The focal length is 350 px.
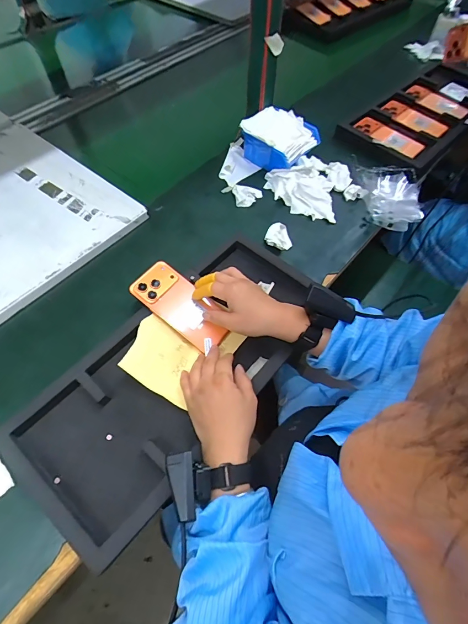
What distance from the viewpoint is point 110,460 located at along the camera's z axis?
0.45 m

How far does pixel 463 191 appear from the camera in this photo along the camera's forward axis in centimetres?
79.6

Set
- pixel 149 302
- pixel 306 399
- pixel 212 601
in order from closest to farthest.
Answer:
pixel 212 601
pixel 149 302
pixel 306 399

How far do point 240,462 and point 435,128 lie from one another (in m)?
0.79

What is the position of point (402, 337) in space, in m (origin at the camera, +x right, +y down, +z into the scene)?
(0.209, 0.031, 0.430)

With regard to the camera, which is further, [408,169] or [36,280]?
[408,169]

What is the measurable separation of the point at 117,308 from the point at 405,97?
760mm

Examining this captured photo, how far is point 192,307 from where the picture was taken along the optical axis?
535 millimetres

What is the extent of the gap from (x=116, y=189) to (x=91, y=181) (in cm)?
6.2

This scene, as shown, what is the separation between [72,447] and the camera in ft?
1.46

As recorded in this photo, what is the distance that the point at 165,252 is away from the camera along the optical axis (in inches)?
24.21

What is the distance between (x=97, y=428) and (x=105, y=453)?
0.110ft

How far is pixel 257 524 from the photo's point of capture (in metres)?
0.36

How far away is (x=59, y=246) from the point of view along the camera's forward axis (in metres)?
0.60

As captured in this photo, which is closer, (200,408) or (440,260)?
(200,408)

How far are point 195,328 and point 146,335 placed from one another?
0.07 meters

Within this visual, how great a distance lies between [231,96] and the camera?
0.76 m

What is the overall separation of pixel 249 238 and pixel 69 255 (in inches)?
12.34

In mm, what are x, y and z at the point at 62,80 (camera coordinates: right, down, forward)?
(-569, -766, 1153)

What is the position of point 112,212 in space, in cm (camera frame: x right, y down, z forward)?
(-22.4, -18.4, 64.1)

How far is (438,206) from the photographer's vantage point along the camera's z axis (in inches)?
32.04

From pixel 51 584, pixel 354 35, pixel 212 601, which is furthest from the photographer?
pixel 354 35

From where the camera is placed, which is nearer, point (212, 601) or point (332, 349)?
point (212, 601)
